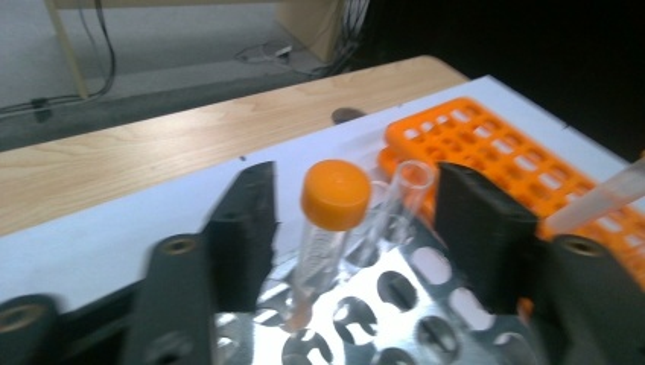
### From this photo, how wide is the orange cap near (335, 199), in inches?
approx. 0.8 in

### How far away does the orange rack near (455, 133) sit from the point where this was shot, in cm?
approx. 27.5 cm

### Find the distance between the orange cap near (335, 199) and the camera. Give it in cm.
approx. 9.4 cm

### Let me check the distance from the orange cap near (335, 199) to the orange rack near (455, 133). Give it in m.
approx. 0.216 m

